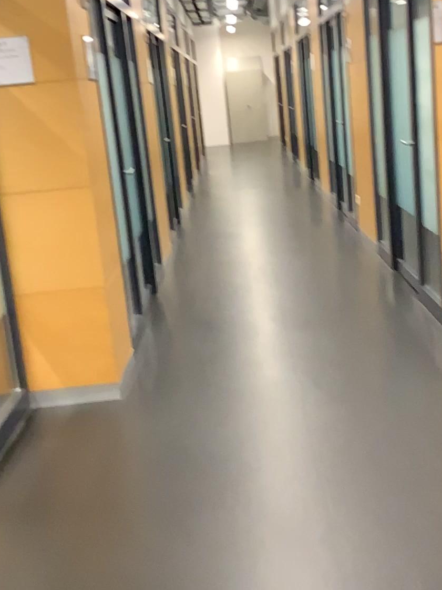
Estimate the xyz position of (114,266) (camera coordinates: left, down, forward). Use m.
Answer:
(0.52, -0.14, 4.09)

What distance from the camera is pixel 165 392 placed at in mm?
4311

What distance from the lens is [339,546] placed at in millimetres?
2714

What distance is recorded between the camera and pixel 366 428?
11.9 feet

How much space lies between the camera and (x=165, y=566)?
2.71 m

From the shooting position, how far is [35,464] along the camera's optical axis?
359cm

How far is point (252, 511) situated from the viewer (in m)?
3.00

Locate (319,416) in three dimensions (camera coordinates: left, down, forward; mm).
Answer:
(-446, 549, 3797)

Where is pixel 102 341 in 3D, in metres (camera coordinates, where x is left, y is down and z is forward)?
(0.58, 0.23, 4.14)

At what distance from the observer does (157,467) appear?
11.3ft

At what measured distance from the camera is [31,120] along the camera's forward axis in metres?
3.89

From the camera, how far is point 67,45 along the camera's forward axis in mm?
3849
